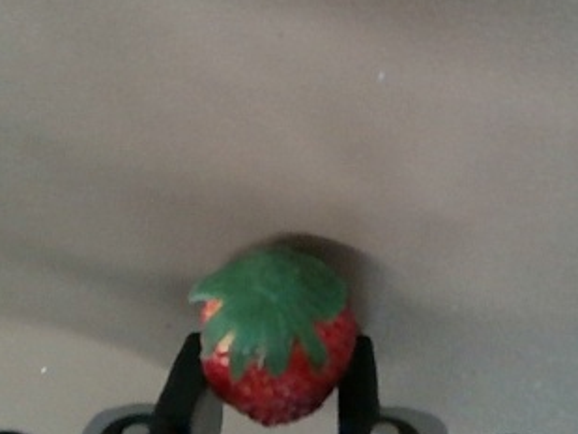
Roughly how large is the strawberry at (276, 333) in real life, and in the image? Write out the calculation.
Physical size ~ 3.2 cm
Endpoints: (252, 251), (300, 416)
Size in pixels = sqrt((300 - 252)**2 + (416 - 251)**2) = 172 px
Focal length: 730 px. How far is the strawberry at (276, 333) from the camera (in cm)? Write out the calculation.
Distance from the camera = focal length * physical size / size in pixels = 730 * 3.2 / 172 = 13.6 cm
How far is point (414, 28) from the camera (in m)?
0.12
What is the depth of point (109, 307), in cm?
16.2
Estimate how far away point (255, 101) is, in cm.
13.3
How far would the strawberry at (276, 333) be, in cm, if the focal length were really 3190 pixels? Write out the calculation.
Distance from the camera = focal length * physical size / size in pixels = 3190 * 3.2 / 172 = 59.3 cm
